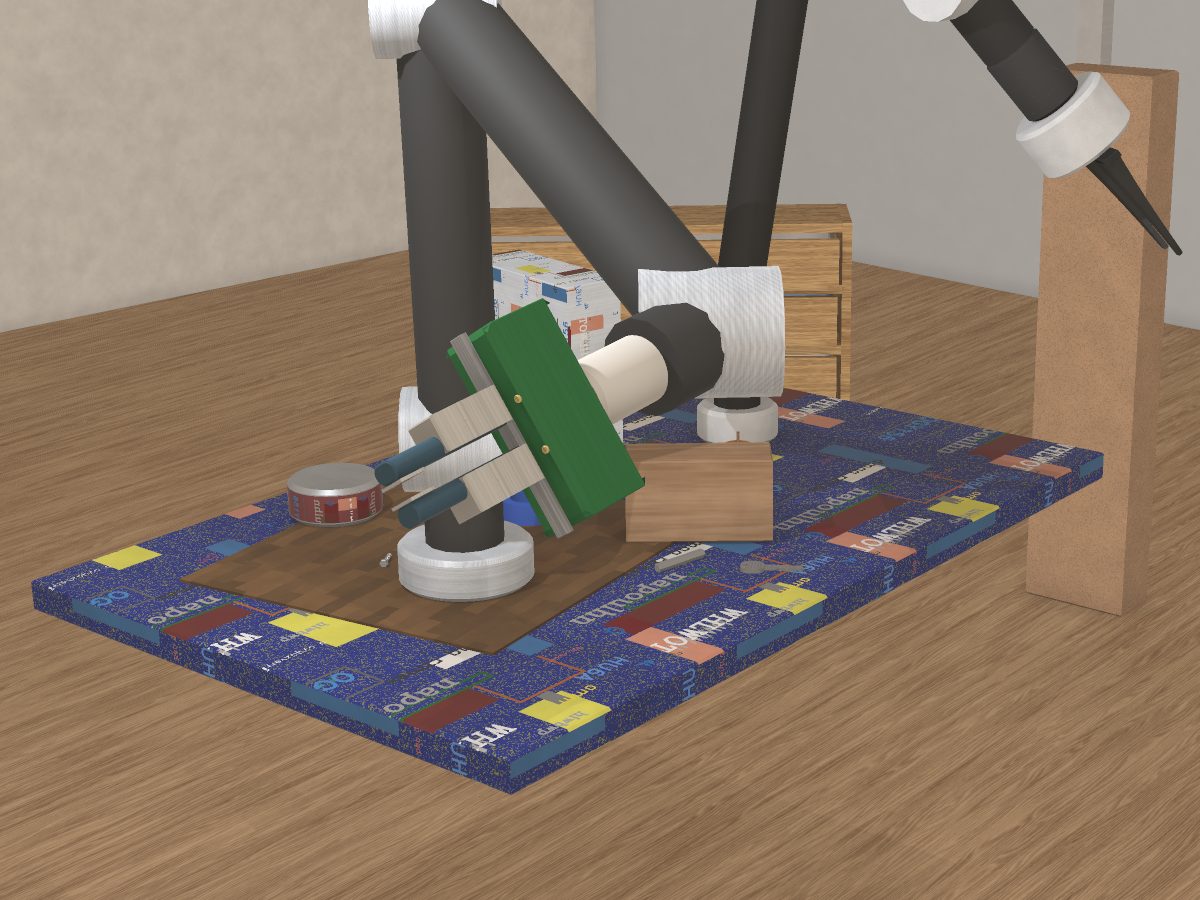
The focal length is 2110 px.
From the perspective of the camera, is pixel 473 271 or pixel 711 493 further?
pixel 711 493

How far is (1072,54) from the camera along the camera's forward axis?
5152 millimetres

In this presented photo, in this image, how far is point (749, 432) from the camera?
2070 millimetres

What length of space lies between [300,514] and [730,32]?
434.0 cm

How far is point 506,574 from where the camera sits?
67.03 inches

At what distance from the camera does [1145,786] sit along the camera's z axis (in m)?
2.825

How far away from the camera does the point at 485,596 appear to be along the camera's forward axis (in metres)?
1.698

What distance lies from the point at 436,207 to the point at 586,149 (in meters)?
0.198

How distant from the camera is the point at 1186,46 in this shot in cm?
491.3

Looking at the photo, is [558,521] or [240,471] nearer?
[558,521]

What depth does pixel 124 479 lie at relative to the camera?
4.158 m

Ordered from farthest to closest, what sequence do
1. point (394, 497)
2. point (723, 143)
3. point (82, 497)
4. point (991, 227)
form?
point (723, 143)
point (991, 227)
point (82, 497)
point (394, 497)

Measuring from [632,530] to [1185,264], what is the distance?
11.636ft

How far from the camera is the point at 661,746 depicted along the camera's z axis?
297.2 cm

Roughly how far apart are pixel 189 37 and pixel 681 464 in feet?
13.111

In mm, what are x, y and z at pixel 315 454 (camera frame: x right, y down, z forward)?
(-578, 9, 4284)

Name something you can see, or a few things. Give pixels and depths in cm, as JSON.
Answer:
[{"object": "block", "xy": [701, 493], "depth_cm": 180.5}]

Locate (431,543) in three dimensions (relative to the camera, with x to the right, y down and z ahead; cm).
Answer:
(-13.7, 7.6, 172.0)
